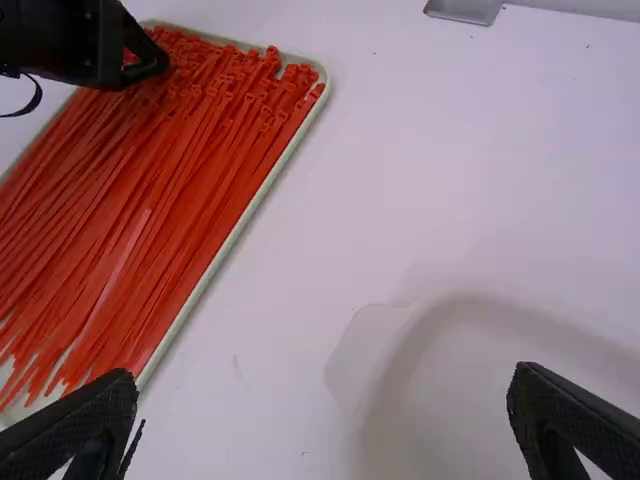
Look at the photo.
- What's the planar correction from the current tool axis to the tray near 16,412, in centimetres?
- Left 22.9 centimetres; down 16.7 centimetres.
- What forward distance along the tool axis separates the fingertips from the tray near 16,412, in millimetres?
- 135 millimetres.
